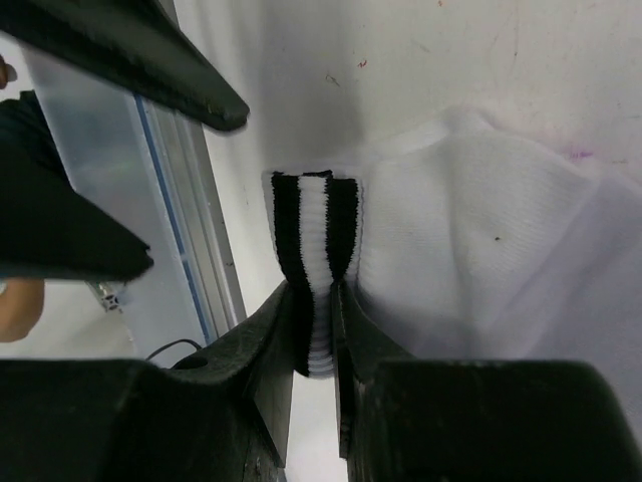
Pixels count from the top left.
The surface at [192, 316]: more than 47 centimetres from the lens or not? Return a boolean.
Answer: false
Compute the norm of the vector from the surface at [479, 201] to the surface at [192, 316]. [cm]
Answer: 30.2 centimetres
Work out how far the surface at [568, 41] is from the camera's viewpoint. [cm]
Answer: 7.7 centimetres
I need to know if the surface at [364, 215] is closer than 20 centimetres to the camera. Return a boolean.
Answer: true
